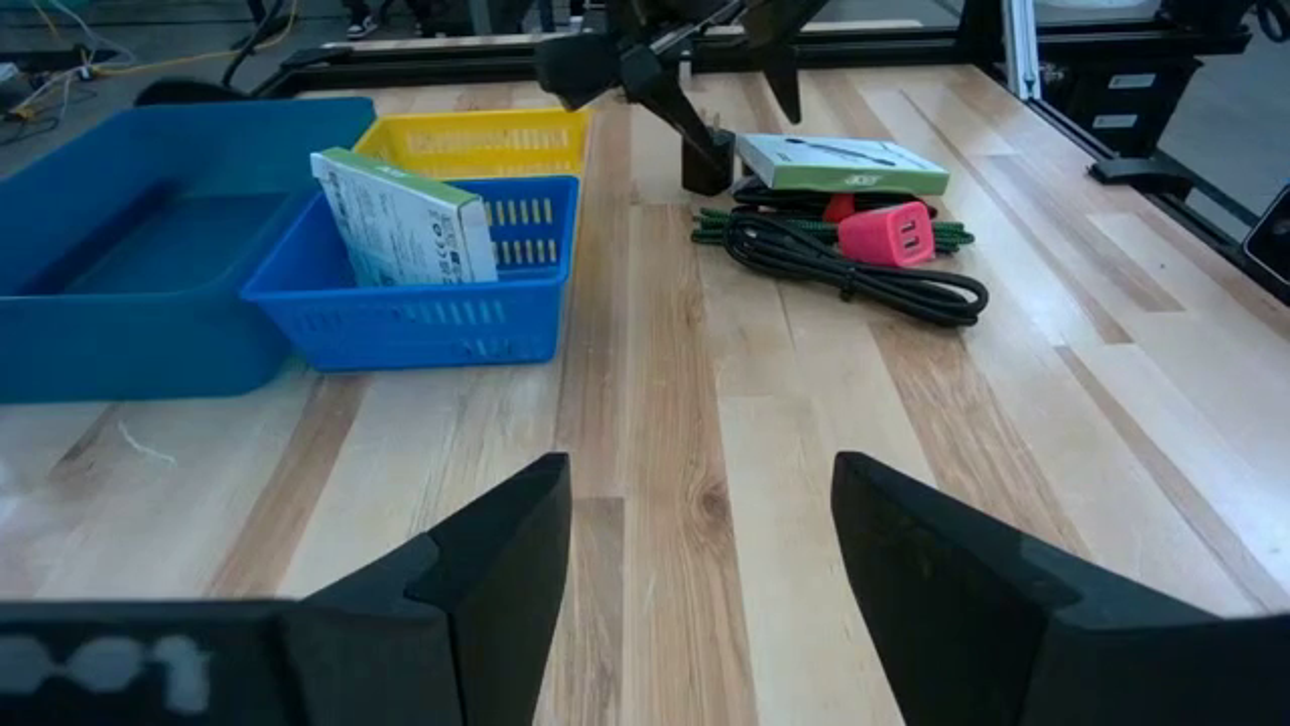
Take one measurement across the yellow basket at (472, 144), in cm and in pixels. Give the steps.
Real span ≈ 15.5 cm
Edge pixels: (355, 146), (585, 142)
Apparent span = √((585 - 355)² + (146 - 142)²) = 230 px
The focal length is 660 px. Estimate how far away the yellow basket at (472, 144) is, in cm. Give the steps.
Distance from the camera = focal length · real span / apparent span = 660 · 15.5 / 230 = 44.5 cm
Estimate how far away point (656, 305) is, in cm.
38.2
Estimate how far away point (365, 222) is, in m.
0.341
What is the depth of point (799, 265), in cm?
38.3
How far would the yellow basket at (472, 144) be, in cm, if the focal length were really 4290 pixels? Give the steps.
Distance from the camera = focal length · real span / apparent span = 4290 · 15.5 / 230 = 289.1 cm
